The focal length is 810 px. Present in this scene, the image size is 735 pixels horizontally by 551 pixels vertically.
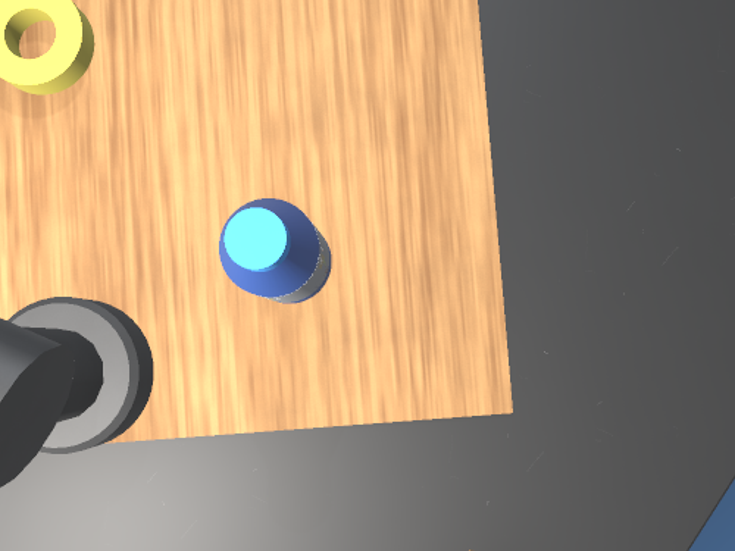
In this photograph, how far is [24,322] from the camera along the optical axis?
471mm

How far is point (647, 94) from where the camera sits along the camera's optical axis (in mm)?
500

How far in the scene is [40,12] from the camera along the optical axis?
510 millimetres

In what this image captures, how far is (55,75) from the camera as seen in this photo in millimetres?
500

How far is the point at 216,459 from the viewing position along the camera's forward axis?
49.5 centimetres

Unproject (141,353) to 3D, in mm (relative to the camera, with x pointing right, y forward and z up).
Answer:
(-132, 479, -46)

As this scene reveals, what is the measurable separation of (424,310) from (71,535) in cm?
25.4

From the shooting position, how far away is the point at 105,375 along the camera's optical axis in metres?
0.466

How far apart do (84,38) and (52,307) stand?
0.167 metres

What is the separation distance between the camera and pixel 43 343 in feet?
1.166

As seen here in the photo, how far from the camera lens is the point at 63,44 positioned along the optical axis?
19.73 inches

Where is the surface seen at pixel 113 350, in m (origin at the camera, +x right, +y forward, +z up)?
(-0.144, 0.467, -0.043)

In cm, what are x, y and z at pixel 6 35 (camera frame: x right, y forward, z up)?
(-22.1, 50.7, 14.7)

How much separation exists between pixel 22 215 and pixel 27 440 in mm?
194

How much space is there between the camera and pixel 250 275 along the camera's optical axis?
41.0 centimetres
